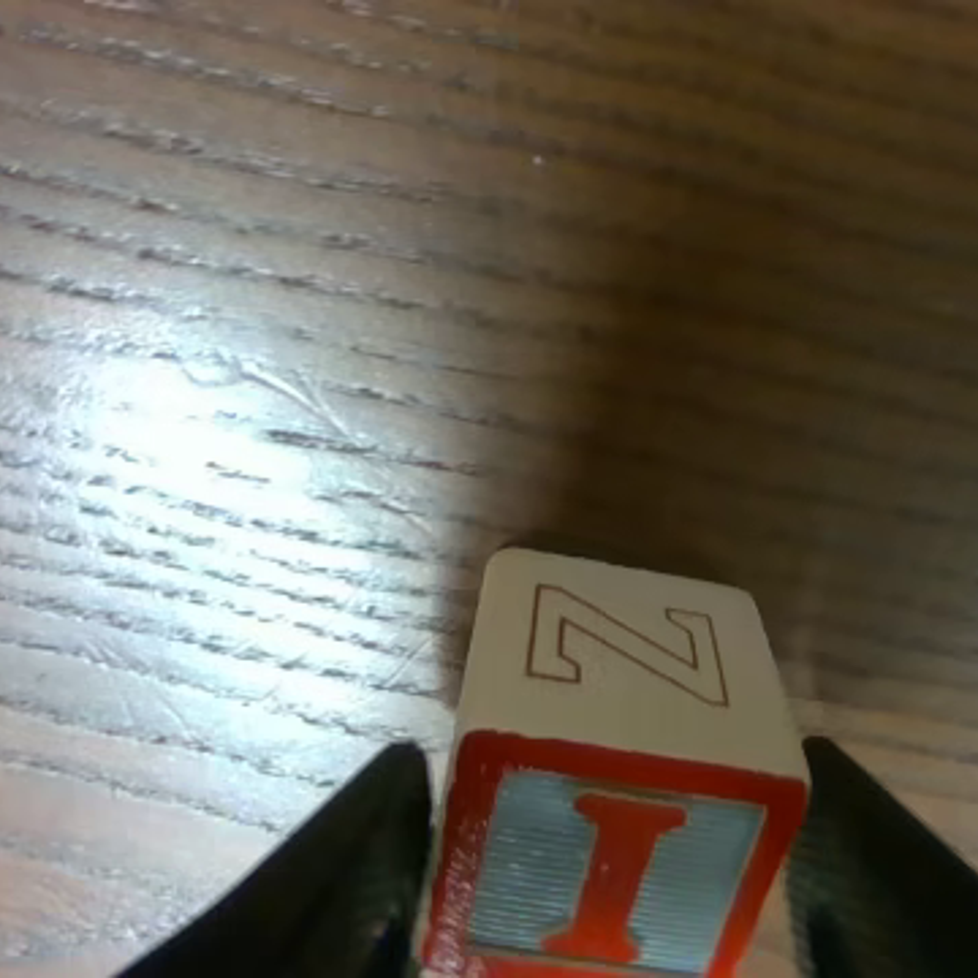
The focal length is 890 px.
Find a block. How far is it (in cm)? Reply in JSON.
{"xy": [620, 816], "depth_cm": 7.4}
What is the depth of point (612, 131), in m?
0.080
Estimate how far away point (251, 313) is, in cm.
8.6
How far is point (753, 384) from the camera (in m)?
0.090
